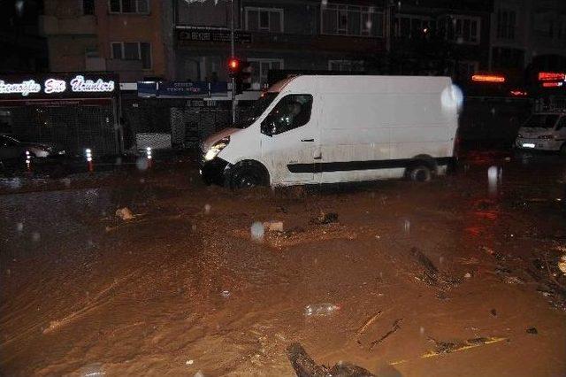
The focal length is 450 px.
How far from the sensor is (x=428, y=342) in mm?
4184

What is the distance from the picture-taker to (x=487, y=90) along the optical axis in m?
31.0

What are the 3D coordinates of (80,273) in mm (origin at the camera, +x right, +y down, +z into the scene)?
(-2636, 1097, 5785)

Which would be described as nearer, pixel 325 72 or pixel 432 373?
pixel 432 373

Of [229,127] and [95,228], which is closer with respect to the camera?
[95,228]

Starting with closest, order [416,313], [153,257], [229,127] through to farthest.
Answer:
[416,313] < [153,257] < [229,127]

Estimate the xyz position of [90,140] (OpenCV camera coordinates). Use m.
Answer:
(-9.22, -2.31, 21.34)

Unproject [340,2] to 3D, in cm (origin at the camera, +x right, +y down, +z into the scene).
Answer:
(374, -1203, 2878)

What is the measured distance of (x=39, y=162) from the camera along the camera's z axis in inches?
687

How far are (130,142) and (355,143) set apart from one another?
16463 millimetres

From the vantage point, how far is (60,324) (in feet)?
14.7

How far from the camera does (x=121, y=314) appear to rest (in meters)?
4.65

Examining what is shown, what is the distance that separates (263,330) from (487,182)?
9.74 m

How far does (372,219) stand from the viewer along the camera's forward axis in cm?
804

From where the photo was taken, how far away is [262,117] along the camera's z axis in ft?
31.2

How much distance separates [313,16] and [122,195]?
2239cm

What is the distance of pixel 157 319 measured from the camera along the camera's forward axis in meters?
4.52

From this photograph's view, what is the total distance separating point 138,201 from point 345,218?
4692 millimetres

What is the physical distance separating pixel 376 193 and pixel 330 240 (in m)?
3.93

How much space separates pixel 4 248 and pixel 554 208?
1006 cm

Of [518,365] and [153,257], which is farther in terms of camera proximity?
[153,257]

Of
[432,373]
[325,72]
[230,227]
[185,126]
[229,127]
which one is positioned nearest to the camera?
[432,373]

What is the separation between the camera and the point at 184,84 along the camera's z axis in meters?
23.2
